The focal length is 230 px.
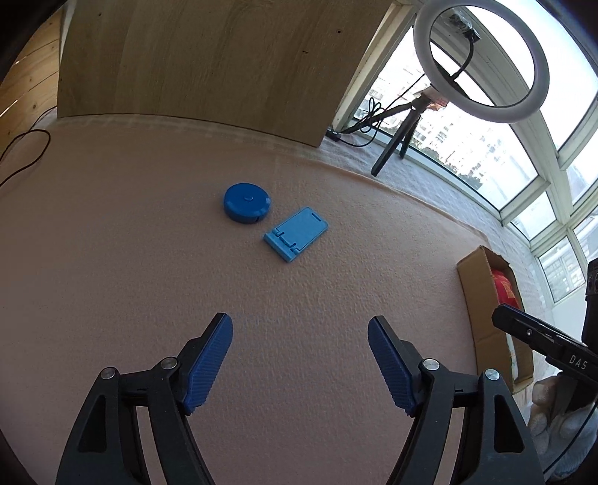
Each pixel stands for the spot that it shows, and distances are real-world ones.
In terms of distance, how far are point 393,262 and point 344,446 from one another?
22.7cm

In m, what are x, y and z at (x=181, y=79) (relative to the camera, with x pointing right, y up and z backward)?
(-0.179, 0.254, -0.255)

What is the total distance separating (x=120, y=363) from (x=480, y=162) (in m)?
0.95

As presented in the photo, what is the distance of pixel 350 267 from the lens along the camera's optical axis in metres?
0.25

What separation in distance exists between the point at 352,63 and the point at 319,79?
6.1 centimetres

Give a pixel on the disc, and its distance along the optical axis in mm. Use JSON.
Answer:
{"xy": [247, 202], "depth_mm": 233}

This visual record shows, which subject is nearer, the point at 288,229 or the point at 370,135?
the point at 288,229

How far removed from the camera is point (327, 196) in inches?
12.12

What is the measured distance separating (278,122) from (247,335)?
0.32 m

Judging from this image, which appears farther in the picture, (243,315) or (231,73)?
(231,73)

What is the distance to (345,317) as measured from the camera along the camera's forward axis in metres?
0.21

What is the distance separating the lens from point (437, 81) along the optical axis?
281 mm

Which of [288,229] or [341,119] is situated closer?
[288,229]

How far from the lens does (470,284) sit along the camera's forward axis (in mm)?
306

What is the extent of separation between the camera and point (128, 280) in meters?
0.15

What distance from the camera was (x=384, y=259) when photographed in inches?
11.11

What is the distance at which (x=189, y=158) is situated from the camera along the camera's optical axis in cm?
25.8

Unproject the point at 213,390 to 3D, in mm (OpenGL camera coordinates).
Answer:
(-64, -109, -137)
